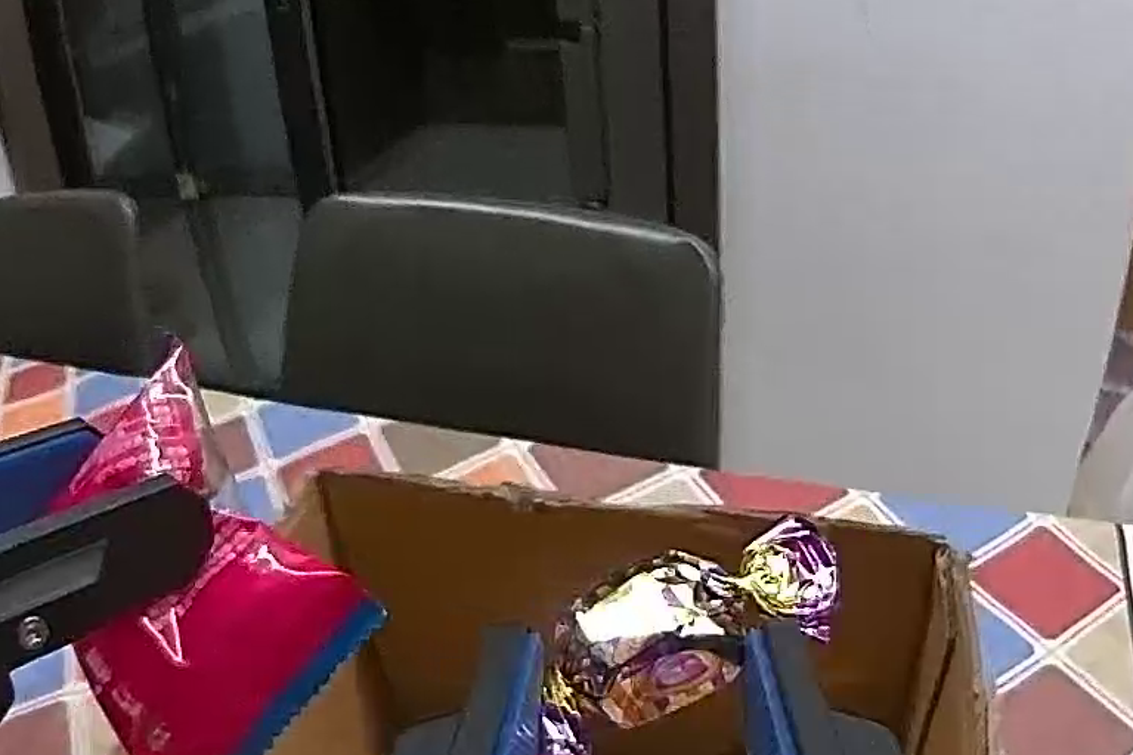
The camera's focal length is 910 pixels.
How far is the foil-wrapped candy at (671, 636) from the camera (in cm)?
12.9
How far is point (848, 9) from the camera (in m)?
1.074
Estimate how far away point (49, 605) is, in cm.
10.0
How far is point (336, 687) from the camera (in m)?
0.339
